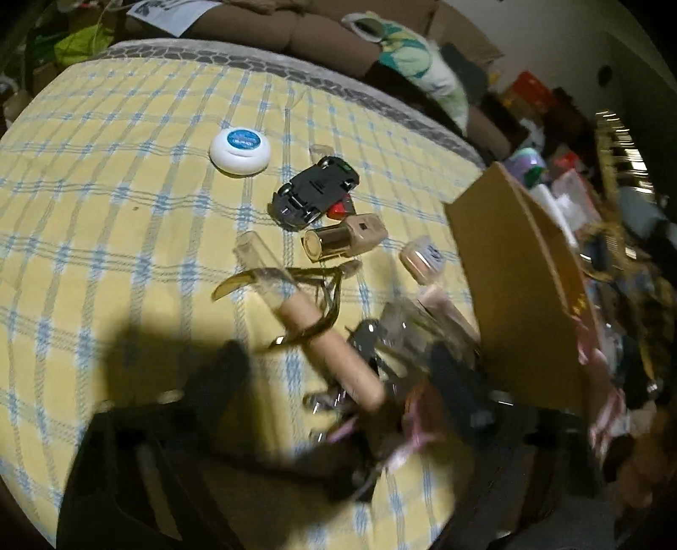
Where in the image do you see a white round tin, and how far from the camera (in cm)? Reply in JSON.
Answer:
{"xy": [240, 151], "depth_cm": 15.8}

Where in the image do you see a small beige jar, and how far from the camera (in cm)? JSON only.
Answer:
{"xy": [423, 256], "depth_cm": 19.6}

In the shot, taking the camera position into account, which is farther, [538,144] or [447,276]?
[538,144]

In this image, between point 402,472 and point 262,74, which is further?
point 262,74

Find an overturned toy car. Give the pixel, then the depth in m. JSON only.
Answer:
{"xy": [315, 193], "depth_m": 0.165}

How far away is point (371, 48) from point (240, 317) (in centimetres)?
97.1

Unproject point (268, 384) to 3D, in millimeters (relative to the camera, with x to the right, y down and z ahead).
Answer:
(-33, 54, 117)

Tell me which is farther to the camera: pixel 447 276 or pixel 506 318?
pixel 447 276

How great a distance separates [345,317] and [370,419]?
0.062m

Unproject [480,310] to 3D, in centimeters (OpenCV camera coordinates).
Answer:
(13.6, 3.5, 22.0)

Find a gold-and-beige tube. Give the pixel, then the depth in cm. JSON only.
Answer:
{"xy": [345, 235], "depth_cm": 16.4}

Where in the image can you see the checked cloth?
[105,190]

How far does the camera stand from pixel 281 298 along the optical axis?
133 mm

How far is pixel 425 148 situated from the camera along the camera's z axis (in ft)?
1.146

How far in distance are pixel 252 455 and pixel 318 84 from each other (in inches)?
16.13

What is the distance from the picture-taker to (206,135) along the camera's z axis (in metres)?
0.166

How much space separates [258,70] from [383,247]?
0.939 feet

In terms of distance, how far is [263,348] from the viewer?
0.124 m

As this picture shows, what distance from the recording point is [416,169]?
11.72 inches

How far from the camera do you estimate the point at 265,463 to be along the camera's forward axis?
0.318 ft

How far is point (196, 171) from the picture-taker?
0.489 feet

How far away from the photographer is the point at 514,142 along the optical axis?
111.7 centimetres
